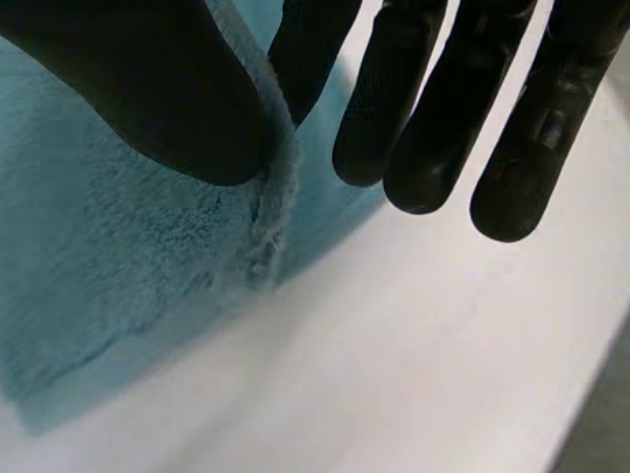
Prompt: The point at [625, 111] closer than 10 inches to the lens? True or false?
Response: False.

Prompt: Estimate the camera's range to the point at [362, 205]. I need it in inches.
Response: Roughly 14.2 inches.

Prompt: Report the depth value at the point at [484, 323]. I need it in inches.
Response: Roughly 16.2 inches.

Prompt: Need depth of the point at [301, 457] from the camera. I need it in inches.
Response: Roughly 12.1 inches.

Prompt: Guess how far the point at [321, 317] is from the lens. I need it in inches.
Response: Roughly 12.9 inches.

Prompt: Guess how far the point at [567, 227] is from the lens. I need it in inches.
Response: Roughly 20.1 inches.

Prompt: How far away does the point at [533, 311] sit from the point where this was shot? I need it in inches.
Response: Roughly 17.7 inches.

